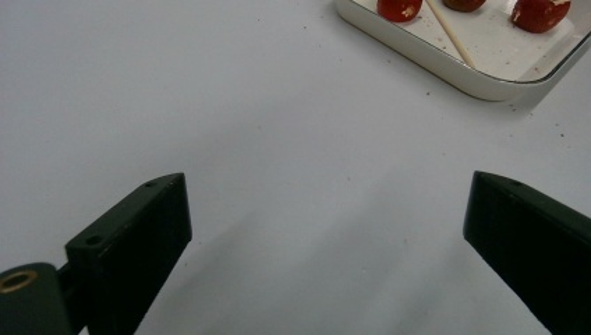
Compared with the tray at column 446, row 70, is the spot at pixel column 463, row 212 closer to the camera? Yes or no?
Answer: yes
Can you tell how far the spot at pixel column 84, row 212 is from the camera (centimeters)? Digits only.
Answer: 12.3
In this image, which is closer: the spot at pixel column 321, row 306 or the spot at pixel column 556, row 272?
Answer: spot at pixel column 556, row 272
Camera-to-spot at pixel column 187, row 313 range (centimeters)? Digits only.
Answer: 10.4
